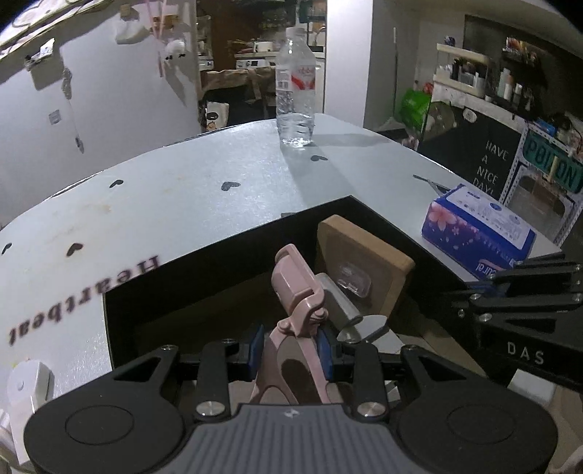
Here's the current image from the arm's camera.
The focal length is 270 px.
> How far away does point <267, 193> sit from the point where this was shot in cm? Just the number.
34
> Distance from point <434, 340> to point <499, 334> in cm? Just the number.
9
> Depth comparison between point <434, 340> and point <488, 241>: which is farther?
point <488, 241>
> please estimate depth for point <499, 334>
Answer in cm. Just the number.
9
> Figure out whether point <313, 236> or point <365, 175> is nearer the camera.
point <313, 236>
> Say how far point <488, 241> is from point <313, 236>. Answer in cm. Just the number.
17
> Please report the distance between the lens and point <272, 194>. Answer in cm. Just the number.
34
